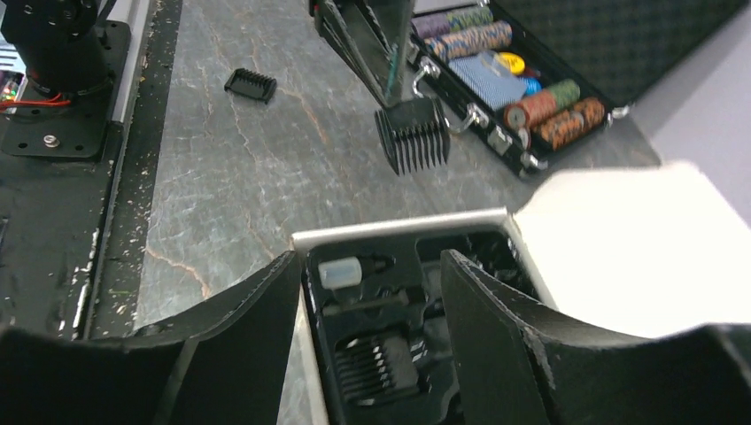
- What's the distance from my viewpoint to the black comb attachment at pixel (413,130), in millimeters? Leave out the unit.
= 268
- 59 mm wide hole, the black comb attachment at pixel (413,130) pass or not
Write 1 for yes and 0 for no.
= 1
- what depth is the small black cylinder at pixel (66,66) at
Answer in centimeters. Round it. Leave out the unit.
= 33
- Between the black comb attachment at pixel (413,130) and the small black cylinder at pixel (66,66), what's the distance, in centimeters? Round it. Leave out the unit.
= 31
